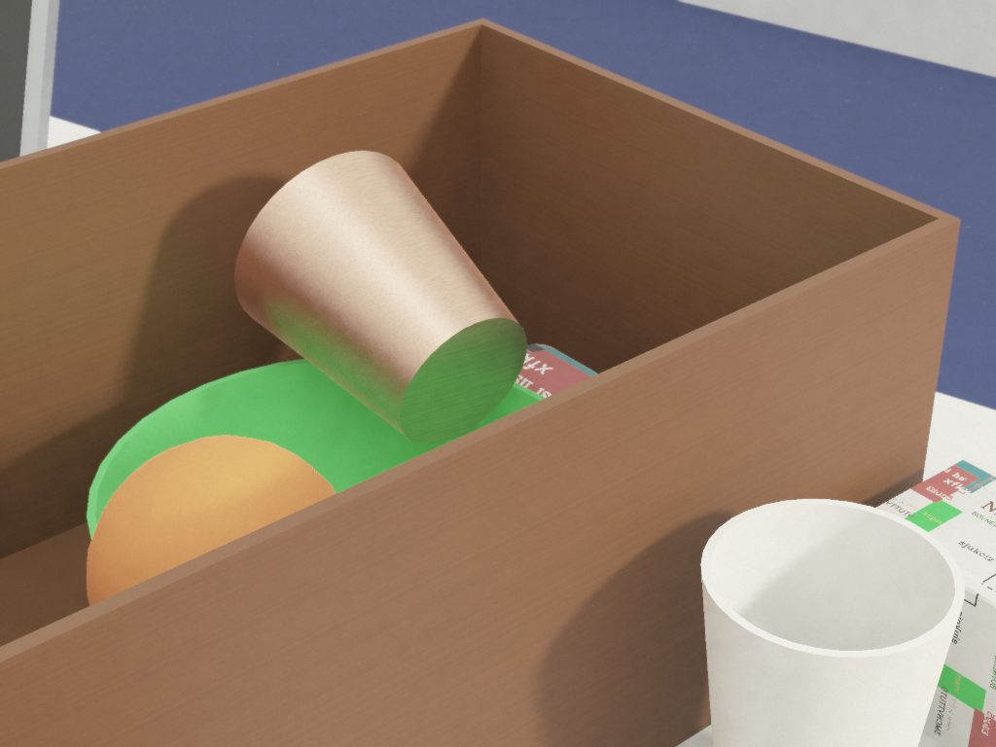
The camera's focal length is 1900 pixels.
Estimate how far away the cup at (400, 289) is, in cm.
73.0
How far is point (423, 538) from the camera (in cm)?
54.6
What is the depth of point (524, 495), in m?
0.57
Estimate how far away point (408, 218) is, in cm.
73.0
